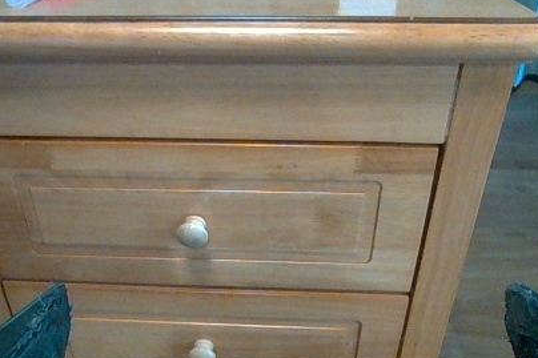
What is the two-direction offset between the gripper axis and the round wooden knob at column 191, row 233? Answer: 4.4 cm left, 17.6 cm down
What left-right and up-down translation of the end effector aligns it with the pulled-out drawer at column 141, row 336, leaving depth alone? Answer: 10.0 cm left, 31.8 cm down
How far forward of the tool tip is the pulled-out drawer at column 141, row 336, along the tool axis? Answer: roughly 29.1 cm
